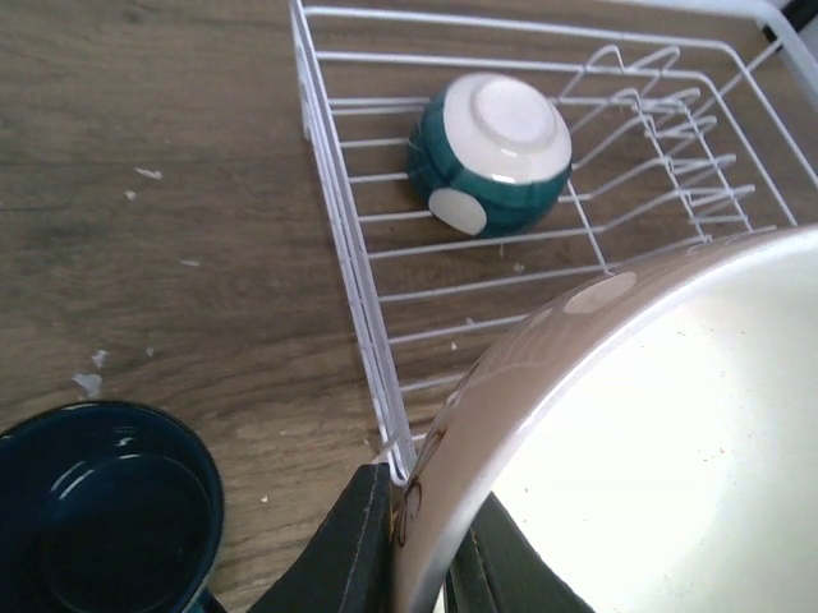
If the robot picked up the small teal-and-white dish @ (x=490, y=141), which horizontal direction would it need to carry it to reach the dish rack @ (x=692, y=156)? -> right
Is the small teal-and-white dish @ (x=490, y=141) positioned on the right or on the left of the dark blue cup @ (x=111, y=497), as seen in the image? -> right
if the fingers only open to 5.6 in, is the small teal-and-white dish @ (x=490, y=141) narrow enough for them? Answer yes or no. -> yes
In camera depth, does carrying the dish rack @ (x=692, y=156) to the dark blue cup take it farther from the lens or closer to the lens? -> closer
To get to the dark blue cup, what vertical direction in the photo does the small teal-and-white dish @ (x=490, y=141) need to move in? -> down
